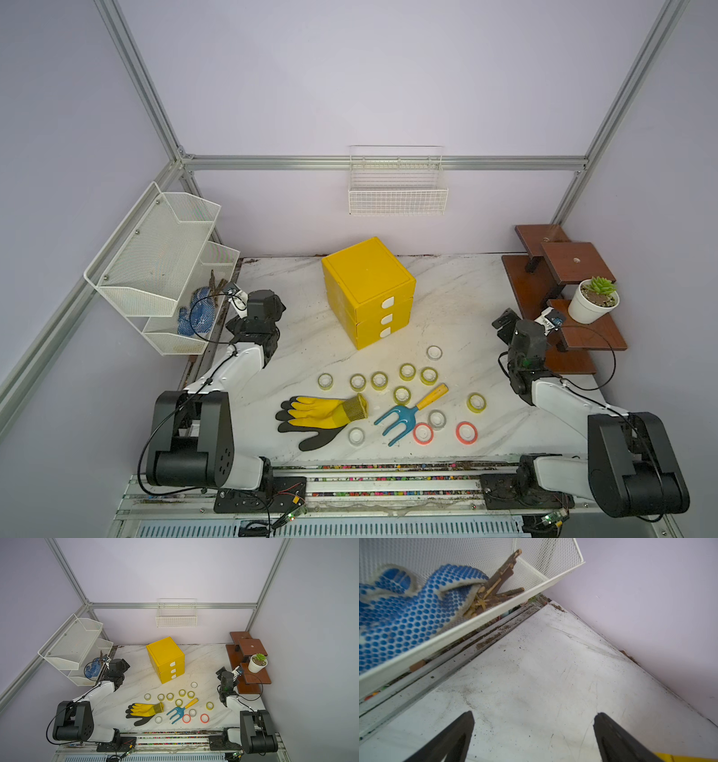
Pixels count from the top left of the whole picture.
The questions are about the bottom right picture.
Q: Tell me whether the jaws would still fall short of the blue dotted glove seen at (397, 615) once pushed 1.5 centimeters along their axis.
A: yes
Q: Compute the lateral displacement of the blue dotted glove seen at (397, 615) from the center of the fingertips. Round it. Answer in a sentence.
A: The sideways correction needed to align the end effector with the blue dotted glove seen at (397, 615) is 10 centimeters to the left.
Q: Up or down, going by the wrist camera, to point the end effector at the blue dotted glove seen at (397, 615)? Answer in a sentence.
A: Judging by the wrist camera, the tool tip reaches alignment with the blue dotted glove seen at (397, 615) by moving up.
